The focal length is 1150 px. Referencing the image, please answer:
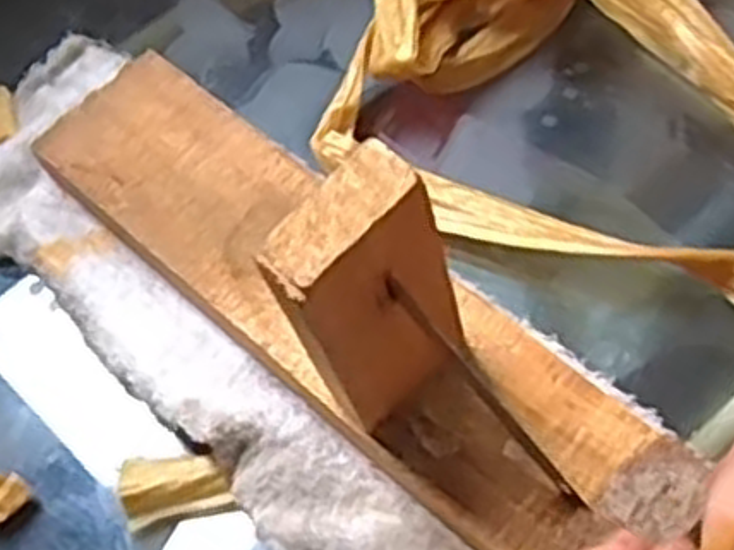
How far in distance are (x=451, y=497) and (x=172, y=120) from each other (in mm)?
172

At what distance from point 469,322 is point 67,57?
210mm

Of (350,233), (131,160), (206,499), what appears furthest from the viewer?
(131,160)

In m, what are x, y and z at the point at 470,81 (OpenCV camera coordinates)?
(0.040, -0.075, 0.440)

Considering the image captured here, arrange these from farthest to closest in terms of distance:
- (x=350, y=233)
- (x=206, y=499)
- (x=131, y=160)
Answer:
(x=131, y=160) > (x=206, y=499) > (x=350, y=233)

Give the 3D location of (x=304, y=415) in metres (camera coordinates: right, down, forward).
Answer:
(-0.020, 0.044, 0.378)

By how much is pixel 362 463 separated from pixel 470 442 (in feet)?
0.13

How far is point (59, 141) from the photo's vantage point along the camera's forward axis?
424 millimetres

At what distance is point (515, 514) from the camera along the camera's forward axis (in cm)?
34.3

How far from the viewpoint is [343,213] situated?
0.916ft

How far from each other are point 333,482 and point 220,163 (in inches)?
4.71

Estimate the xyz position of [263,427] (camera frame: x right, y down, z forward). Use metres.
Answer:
(-0.032, 0.047, 0.370)

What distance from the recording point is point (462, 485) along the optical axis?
1.148 ft

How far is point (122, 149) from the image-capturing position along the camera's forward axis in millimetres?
419

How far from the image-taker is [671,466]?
33.1 centimetres

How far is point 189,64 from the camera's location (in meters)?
0.48

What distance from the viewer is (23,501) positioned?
1.260ft

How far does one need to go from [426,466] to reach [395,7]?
167 mm

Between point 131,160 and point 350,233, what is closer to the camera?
point 350,233

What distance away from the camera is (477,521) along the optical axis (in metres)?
0.34

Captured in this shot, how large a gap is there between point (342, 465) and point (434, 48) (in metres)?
0.16
